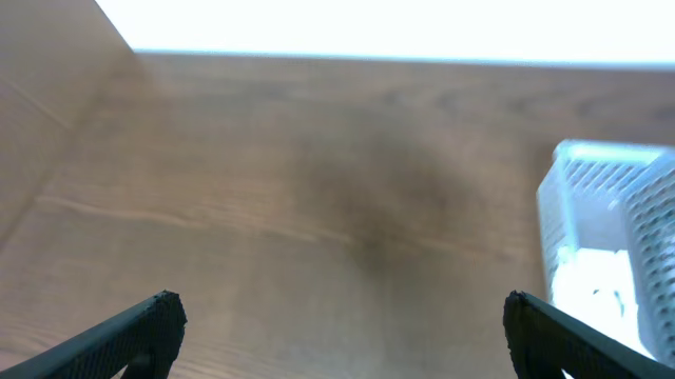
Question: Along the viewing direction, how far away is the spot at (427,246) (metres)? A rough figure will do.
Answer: 0.43 m

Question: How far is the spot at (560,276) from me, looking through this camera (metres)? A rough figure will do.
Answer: 0.36 m

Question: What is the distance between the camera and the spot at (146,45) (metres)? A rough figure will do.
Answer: 0.67 m

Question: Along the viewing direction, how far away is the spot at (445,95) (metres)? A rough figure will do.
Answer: 0.54 m

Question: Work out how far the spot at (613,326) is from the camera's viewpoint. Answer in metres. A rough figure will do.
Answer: 0.37 m

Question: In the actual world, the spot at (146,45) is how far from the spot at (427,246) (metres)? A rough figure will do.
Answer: 0.65 m

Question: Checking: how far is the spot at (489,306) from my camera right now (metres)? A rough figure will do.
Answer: 0.39 m

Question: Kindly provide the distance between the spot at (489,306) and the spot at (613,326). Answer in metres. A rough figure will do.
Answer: 0.13 m

